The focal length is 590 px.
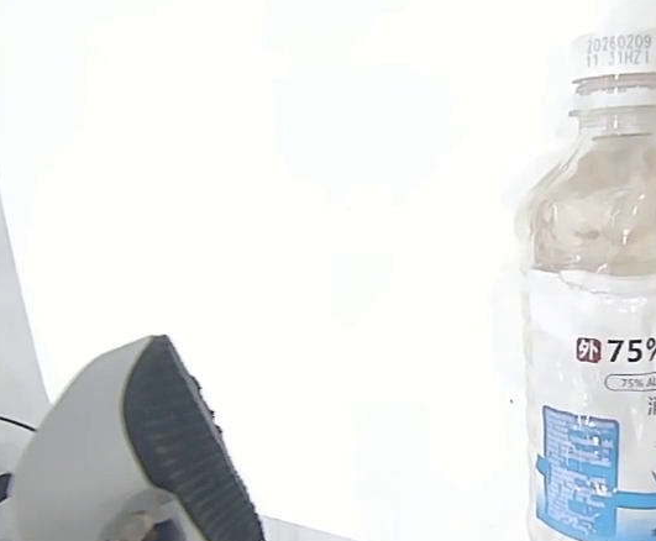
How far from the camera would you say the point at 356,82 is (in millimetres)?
238

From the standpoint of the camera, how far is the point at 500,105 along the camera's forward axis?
0.213m

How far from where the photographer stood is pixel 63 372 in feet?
1.229

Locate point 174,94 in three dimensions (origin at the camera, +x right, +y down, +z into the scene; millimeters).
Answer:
(-62, -72, 280)

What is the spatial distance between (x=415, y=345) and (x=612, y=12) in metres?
0.146

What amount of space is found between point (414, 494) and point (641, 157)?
0.642 ft

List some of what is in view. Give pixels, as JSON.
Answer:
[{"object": "clear alcohol bottle", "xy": [624, 390]}]

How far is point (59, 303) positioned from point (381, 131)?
212 mm

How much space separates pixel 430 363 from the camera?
254 mm

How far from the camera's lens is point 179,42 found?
273 mm

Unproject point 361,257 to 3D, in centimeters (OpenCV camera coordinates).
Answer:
(1.4, -0.5, 25.7)

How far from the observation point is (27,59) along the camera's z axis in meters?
0.316

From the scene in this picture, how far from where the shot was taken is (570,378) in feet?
0.515

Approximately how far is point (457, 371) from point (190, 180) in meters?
0.144

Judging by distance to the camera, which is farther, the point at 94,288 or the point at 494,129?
the point at 94,288

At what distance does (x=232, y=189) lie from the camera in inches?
11.00

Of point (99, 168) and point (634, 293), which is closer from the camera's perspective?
point (634, 293)

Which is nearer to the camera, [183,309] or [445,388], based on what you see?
[445,388]
